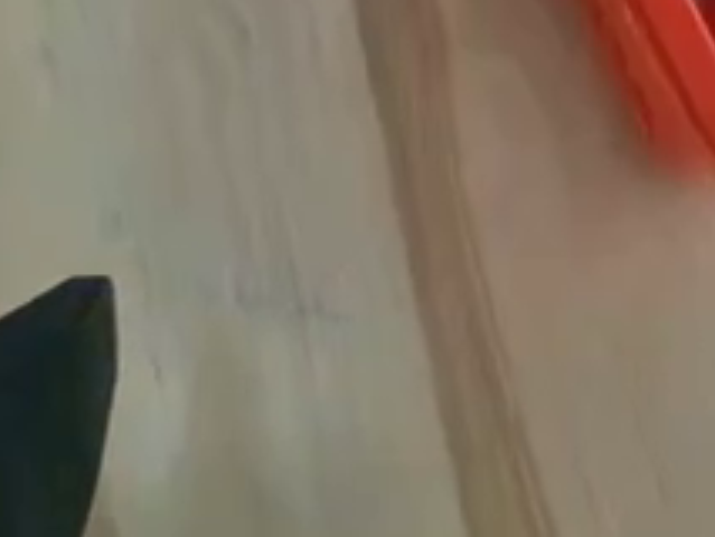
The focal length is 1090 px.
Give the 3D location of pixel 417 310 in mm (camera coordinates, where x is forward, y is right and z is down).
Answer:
(151, 8, 5)

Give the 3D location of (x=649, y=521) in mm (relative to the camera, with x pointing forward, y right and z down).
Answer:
(144, 37, 32)

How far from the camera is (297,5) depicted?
0.524 ft

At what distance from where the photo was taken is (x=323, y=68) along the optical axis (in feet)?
0.52

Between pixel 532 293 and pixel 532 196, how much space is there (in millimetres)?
14

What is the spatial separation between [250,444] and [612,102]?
6.9cm

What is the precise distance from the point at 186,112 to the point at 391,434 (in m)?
0.05

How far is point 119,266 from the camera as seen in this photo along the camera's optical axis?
15.4 cm

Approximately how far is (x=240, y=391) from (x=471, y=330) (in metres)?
0.03

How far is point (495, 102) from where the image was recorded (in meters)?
0.16

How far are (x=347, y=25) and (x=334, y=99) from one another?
0.01 metres

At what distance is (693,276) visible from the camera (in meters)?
0.15

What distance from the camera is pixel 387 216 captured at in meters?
0.15

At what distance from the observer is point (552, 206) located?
0.500ft

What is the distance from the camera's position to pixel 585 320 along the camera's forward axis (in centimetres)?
14.9

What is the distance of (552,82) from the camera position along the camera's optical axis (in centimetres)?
15.6

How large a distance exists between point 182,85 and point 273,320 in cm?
3.7

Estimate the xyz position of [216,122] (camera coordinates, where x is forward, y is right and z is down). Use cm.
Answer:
(15.7, -2.0, -2.1)
